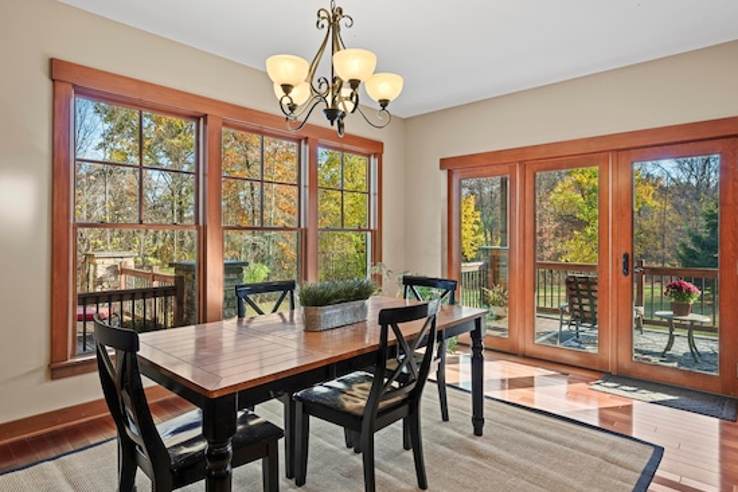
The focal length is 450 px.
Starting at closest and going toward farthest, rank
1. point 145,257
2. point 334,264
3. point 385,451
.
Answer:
1. point 385,451
2. point 145,257
3. point 334,264

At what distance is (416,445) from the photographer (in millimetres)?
2216

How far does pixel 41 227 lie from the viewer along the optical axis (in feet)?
8.99

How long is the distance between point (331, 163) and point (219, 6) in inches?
80.6

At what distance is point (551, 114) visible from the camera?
4.31m

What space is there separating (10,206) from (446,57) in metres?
3.24

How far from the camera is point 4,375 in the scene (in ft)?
8.61

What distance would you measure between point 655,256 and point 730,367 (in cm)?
98

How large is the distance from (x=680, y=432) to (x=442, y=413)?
1.50m

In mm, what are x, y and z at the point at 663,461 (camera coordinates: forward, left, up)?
(2542, -1637, -1201)

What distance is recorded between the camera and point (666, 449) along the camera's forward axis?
268 cm

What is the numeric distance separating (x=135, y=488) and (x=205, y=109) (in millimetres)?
2631

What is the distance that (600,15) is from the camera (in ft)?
9.85

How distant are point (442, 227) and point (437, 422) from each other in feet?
8.53

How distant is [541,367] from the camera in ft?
14.0

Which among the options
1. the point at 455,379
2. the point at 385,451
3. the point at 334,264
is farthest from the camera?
the point at 334,264

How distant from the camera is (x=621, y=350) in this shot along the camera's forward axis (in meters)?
4.02

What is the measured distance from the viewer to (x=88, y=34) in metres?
2.90

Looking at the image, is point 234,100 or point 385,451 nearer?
point 385,451

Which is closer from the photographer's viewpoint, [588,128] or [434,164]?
[588,128]

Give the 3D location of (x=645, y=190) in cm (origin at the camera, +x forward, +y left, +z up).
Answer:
(386, -235, 47)

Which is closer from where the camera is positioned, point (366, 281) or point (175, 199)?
point (366, 281)

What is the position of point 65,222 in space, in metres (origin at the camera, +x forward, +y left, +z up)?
(2.82, 1.94, 0.15)
